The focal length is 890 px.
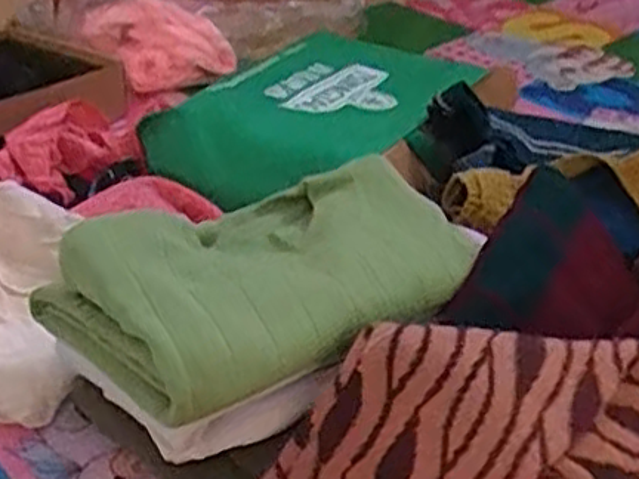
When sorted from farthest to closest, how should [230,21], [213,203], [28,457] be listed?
[230,21] → [213,203] → [28,457]

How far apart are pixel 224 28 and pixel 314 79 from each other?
31.0cm

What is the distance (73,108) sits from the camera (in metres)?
1.049

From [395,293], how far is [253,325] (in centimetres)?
11.9

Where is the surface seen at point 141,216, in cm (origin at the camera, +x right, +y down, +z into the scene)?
(-13.9, -1.8, 69.6)

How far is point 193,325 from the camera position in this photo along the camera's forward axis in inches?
22.56

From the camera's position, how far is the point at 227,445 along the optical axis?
2.098 feet

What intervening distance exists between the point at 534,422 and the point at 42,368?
419 millimetres

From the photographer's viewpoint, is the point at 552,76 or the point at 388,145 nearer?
the point at 388,145

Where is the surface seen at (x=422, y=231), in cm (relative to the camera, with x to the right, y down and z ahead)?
(8.4, -0.7, 72.2)

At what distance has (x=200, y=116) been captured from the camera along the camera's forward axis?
1.073 meters

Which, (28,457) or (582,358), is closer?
(582,358)

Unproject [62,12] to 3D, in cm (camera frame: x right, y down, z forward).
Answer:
(-42.3, -37.5, 147.0)

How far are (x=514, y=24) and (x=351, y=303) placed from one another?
1.188 meters

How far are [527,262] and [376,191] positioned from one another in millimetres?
140

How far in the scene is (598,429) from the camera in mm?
615

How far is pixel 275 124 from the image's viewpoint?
105.3 cm

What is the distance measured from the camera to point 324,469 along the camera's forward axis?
603 millimetres

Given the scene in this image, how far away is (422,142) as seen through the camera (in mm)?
1039

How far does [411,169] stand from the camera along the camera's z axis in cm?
100.8

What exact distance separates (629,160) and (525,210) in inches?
10.13

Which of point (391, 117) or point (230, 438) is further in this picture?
point (391, 117)

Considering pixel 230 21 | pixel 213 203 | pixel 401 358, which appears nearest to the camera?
pixel 401 358
